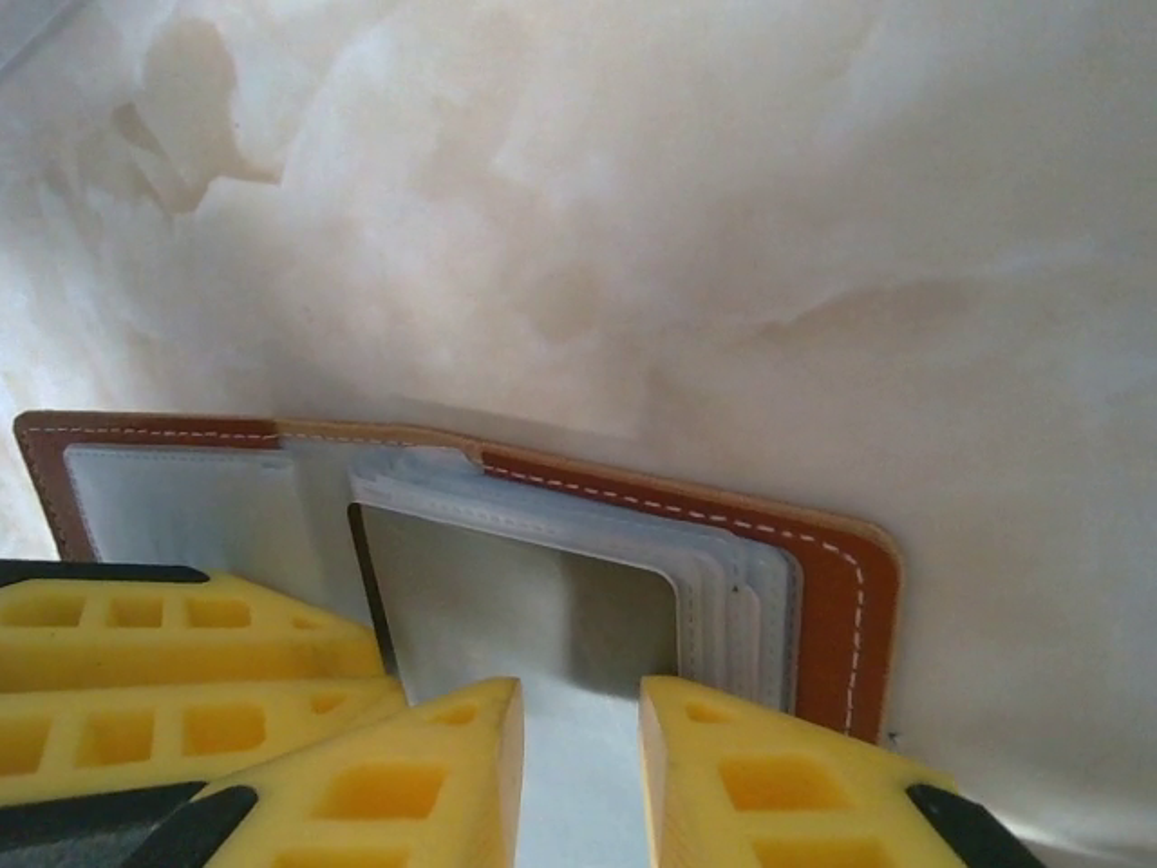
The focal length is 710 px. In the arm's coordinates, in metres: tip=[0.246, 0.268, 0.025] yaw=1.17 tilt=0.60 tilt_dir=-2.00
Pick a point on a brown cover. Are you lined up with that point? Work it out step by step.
Brown cover: at (850, 561)
Spot straight below the gripper: (611, 678)
Error right in the image ≈ 0.027 m
Error up in the image ≈ 0.026 m
Image right, in the arm's axes = (cos(yaw), sin(yaw)) = (cos(1.17), sin(1.17)) = (0.390, 0.921)
Image up, in the arm's axes = (-sin(yaw), cos(yaw)) = (-0.921, 0.390)
Move = error right * image right + error up * image up = 0.027 * (0.390, 0.921) + 0.026 * (-0.921, 0.390) = (-0.013, 0.035) m
Target = tip + move = (0.246, 0.268) + (-0.013, 0.035) = (0.233, 0.303) m
Distance to move = sqrt((-0.013)^2 + 0.035^2) = 0.037 m
Lined up (within 0.02 m)? 0.037 >= 0.02, so no
